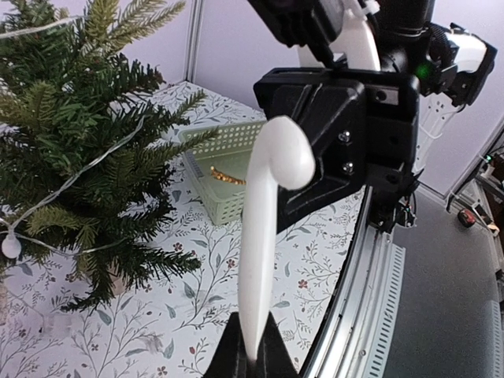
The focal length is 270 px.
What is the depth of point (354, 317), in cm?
40.8
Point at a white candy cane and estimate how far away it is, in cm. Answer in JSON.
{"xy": [260, 244], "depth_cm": 7.8}
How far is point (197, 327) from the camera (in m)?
0.355
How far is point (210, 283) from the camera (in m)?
0.413
